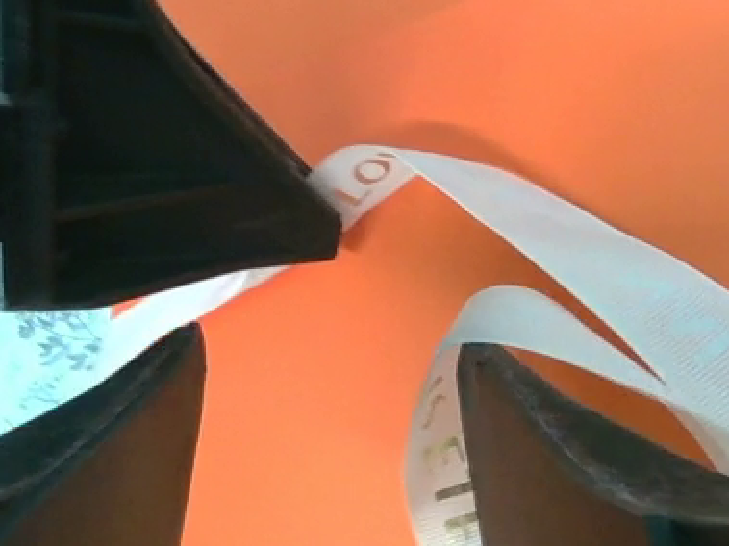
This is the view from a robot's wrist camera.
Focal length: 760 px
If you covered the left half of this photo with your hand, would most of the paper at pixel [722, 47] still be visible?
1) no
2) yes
2
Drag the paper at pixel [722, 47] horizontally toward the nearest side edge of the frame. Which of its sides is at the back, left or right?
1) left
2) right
1
